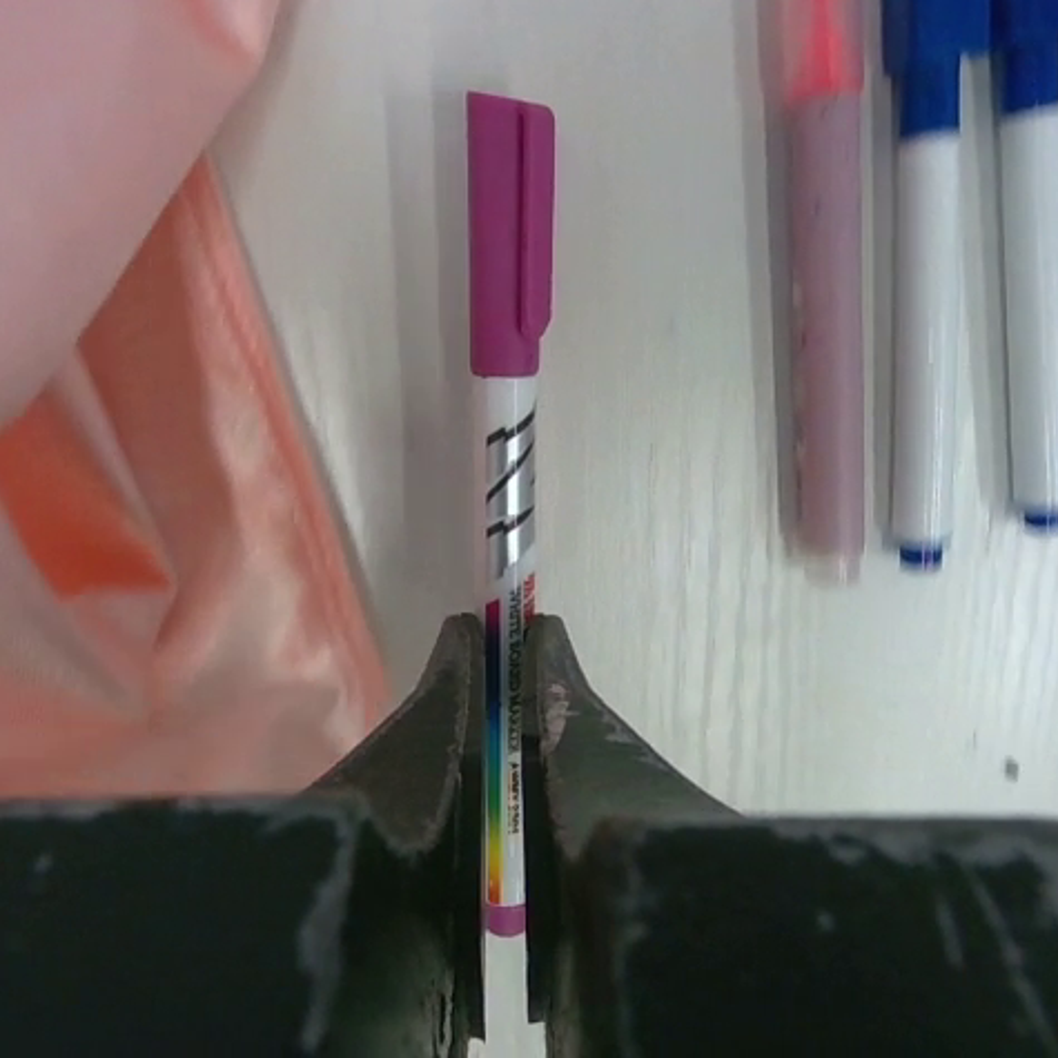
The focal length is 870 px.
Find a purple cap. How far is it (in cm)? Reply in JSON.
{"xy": [511, 132], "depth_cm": 12.0}
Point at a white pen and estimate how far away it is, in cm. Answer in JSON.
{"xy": [936, 27], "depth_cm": 13.1}
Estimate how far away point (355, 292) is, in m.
0.14
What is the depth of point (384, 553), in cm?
15.6
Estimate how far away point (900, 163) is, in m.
0.14
